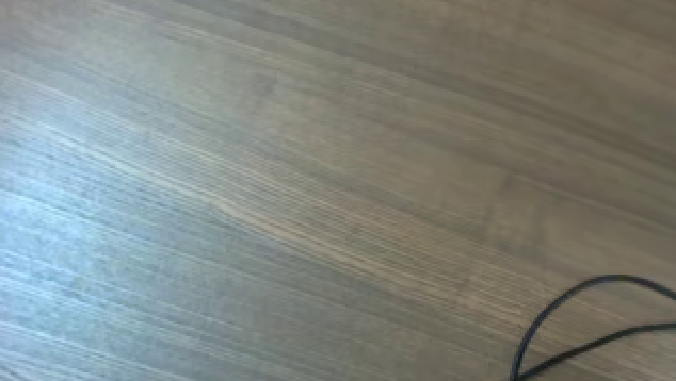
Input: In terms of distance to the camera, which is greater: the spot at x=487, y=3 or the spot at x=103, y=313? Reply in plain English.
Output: Of the spot at x=487, y=3 and the spot at x=103, y=313, the one with the larger depth is the spot at x=487, y=3.
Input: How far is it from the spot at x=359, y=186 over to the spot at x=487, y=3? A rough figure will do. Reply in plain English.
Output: As the crow flies, the spot at x=359, y=186 to the spot at x=487, y=3 is 17 cm.
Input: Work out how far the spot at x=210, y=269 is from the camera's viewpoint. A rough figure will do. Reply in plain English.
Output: The spot at x=210, y=269 lies at roughly 43 cm from the camera.
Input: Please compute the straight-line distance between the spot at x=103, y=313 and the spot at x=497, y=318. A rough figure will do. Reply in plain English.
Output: Measured in 3D, the distance from the spot at x=103, y=313 to the spot at x=497, y=318 is 23 cm.
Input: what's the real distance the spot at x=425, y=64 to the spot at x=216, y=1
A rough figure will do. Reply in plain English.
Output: Measured point to point, the spot at x=425, y=64 and the spot at x=216, y=1 are 15 cm apart.
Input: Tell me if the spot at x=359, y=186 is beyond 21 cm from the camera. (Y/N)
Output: Y
